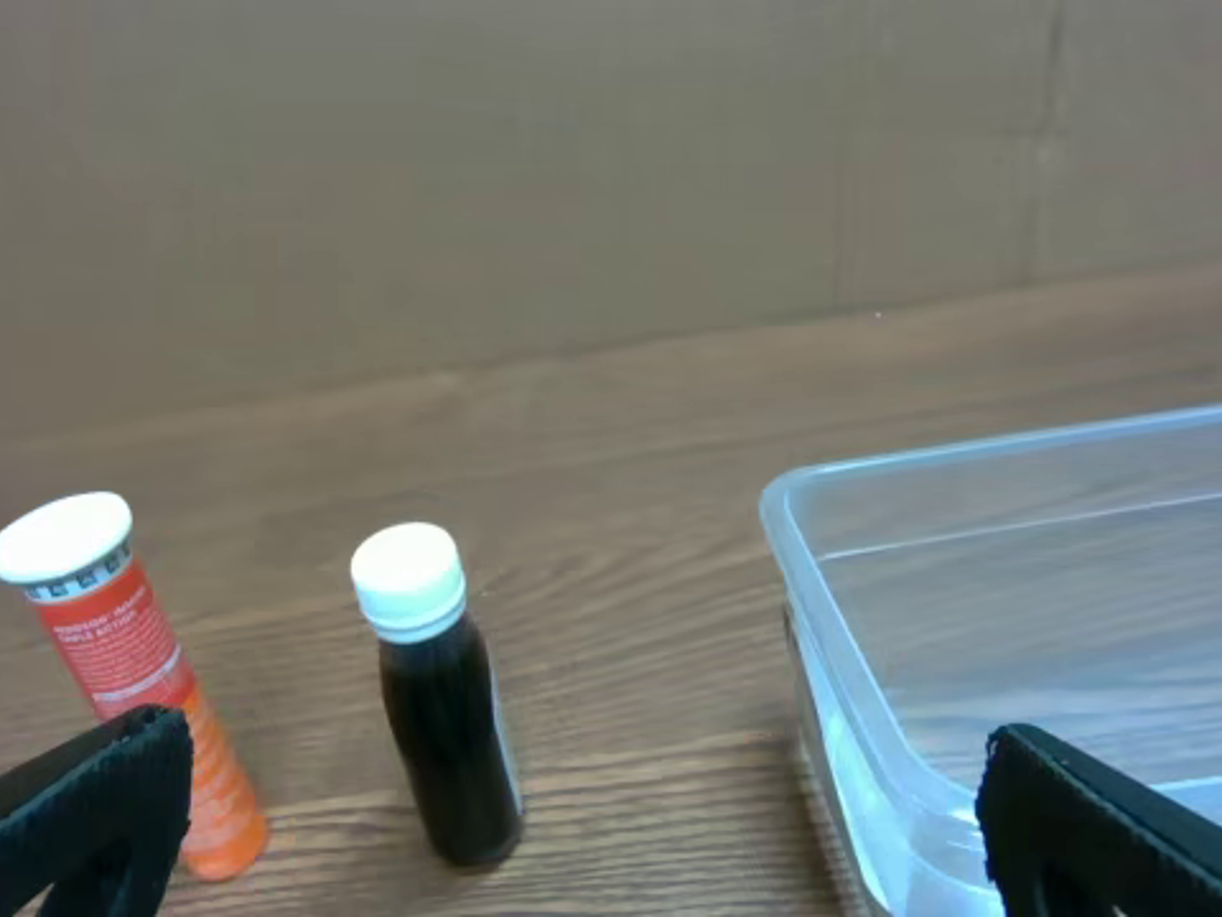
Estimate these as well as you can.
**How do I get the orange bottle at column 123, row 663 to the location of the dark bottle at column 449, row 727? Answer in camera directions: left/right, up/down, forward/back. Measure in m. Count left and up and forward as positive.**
[-0.087, -0.020, 0.010]

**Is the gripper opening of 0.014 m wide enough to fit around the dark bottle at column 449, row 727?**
No

